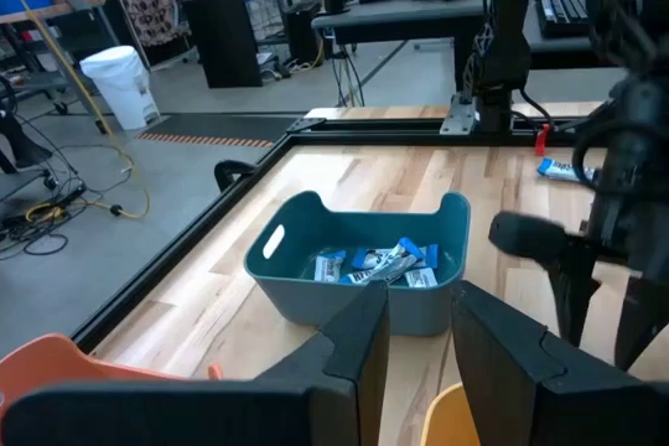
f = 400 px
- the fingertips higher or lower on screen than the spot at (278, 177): lower
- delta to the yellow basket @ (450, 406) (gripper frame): 30 mm right, 129 mm down and 93 mm forward
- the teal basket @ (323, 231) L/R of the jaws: left
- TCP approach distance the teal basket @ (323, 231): 346 mm
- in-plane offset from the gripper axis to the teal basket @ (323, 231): 82 mm left and 111 mm down
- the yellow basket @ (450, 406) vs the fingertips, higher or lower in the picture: lower
